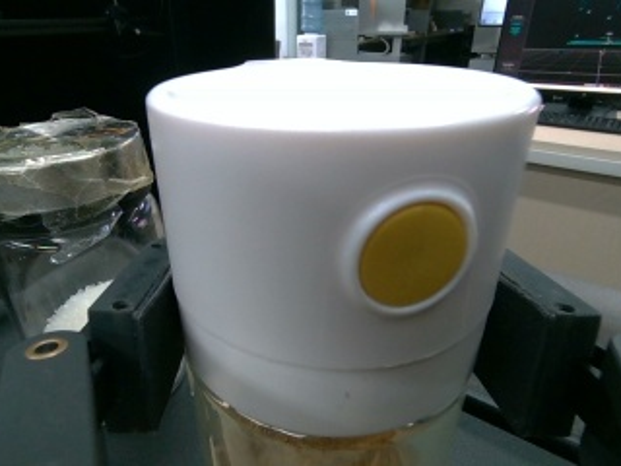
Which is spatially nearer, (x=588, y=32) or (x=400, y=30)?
(x=588, y=32)

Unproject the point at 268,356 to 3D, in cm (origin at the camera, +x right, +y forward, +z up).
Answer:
(-0.6, 5.7, -1.7)

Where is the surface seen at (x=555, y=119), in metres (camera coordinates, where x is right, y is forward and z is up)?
(0.825, 1.478, 0.384)

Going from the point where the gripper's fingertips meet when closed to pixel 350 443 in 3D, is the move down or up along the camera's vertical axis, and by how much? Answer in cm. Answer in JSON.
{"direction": "down", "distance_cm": 2.5}

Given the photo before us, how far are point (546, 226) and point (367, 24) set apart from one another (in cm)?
415.5

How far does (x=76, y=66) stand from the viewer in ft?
3.896

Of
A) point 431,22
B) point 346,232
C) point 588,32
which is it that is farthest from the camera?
point 431,22

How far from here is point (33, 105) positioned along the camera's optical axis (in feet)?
3.632

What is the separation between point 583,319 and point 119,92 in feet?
4.897

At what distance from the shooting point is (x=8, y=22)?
1003 mm

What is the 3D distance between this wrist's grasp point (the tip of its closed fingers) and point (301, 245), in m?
0.063

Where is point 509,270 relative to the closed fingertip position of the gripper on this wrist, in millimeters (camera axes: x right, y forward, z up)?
(37, -30, -1)

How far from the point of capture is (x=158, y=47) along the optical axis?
4.249 feet

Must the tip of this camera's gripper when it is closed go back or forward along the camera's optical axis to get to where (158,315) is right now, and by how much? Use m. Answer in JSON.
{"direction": "back", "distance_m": 0.041}

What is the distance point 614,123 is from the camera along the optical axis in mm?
1422

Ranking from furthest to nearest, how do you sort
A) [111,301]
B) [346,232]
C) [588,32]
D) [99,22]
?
[588,32] > [99,22] > [111,301] > [346,232]

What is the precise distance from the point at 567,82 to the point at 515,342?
183.4 cm

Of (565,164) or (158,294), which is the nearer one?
(158,294)

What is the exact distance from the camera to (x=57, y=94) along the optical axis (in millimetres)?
1154

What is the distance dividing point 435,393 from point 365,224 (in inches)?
1.32

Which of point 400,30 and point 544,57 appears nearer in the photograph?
point 544,57

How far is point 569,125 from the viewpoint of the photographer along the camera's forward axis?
142.1cm

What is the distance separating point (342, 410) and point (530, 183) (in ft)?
4.865

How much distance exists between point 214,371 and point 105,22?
4.655 feet

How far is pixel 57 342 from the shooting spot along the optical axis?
0.213 feet

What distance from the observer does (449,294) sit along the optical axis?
58 millimetres

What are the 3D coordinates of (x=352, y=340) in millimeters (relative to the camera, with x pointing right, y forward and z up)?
(5, 55, -14)
